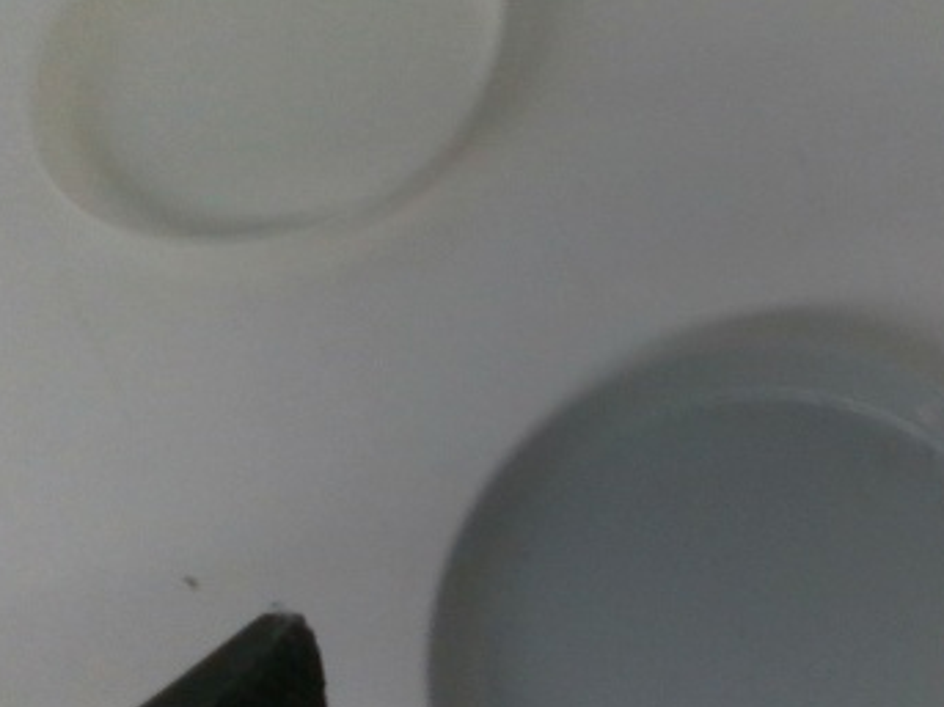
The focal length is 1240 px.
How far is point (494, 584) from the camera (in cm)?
37.4
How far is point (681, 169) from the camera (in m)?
0.437
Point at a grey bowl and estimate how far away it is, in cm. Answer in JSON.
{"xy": [758, 631], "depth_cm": 35.9}
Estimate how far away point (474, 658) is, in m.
0.365
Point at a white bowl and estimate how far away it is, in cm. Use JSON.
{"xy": [276, 67], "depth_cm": 47.9}
